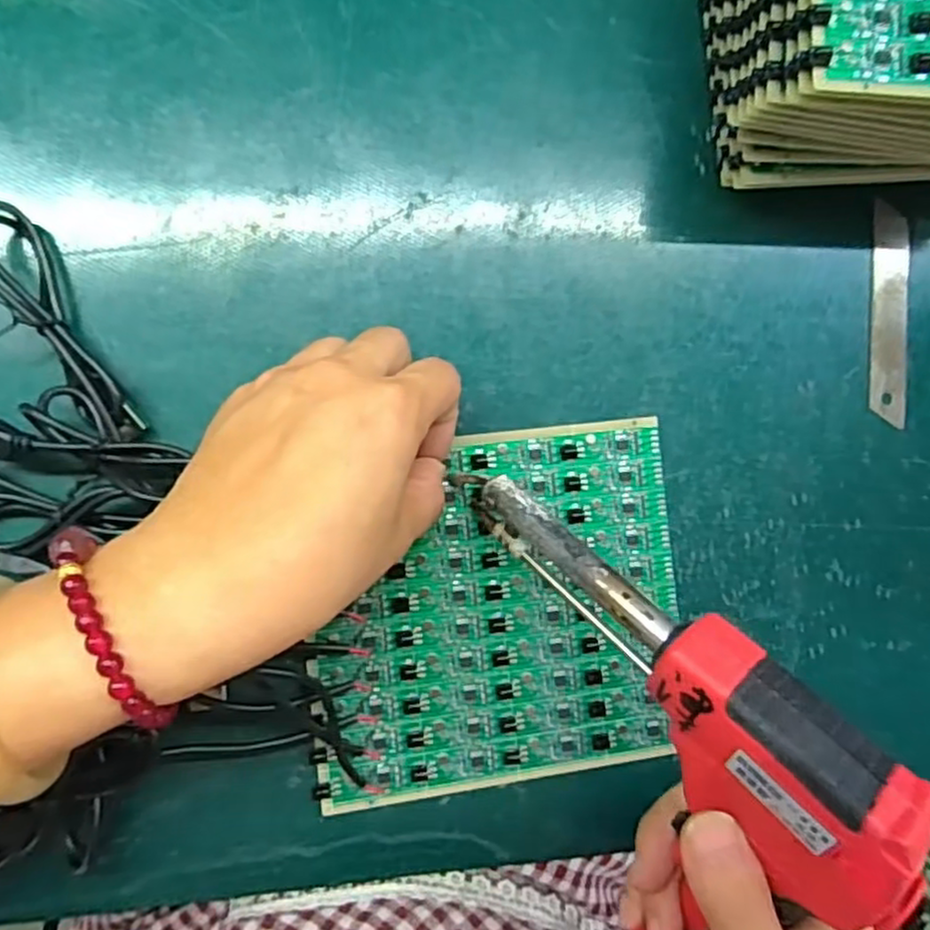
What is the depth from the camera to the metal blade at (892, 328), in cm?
32.1
